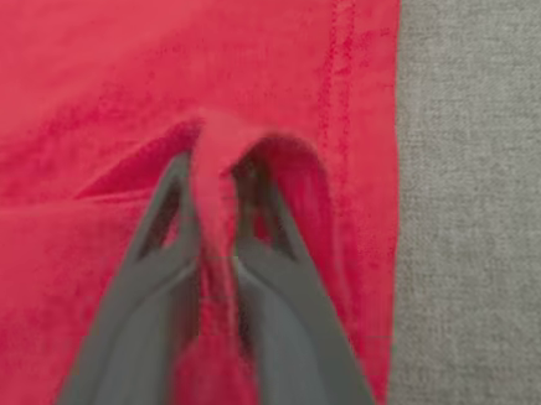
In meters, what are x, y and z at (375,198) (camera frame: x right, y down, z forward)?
(0.027, -0.001, 0.159)

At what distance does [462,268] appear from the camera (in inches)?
5.74

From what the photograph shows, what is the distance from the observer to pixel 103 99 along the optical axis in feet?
0.569

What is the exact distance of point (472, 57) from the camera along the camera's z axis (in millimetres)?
184

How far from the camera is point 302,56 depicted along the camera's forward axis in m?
0.181

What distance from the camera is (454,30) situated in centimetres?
19.2

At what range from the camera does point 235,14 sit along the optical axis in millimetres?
187

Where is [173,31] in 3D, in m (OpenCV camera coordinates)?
(-0.030, -0.053, 0.183)

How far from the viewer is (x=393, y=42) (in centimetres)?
19.0

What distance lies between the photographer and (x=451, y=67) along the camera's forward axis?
0.599 feet

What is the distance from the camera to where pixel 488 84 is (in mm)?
176
